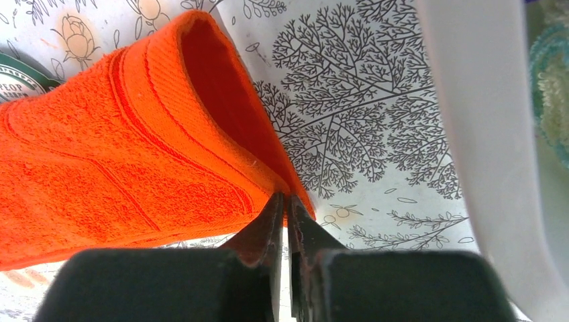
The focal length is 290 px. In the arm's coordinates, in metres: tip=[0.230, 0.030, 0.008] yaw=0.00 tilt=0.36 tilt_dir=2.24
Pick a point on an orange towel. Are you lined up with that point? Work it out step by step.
Orange towel: pixel (145, 162)
Spot straight below the gripper: (288, 189)
Error right in the picture ≈ -0.073 m
Error up in the picture ≈ 0.015 m
Picture right, in the arm's axes = (cos(yaw), sin(yaw)) = (cos(0.00), sin(0.00)) = (1.000, 0.000)
Picture up, in the arm's axes = (-sin(yaw), cos(yaw)) = (0.000, 1.000)
Move = error right × picture right + error up × picture up = -0.073 × (1.000, 0.000) + 0.015 × (0.000, 1.000) = (-0.073, 0.015) m
New position = tip + move = (0.230, 0.030) + (-0.073, 0.015) = (0.157, 0.045) m
Distance to move = √((-0.073)² + 0.015²) = 0.075 m
Lined up (within 0.02 m)? 0.075 ≥ 0.02, so no
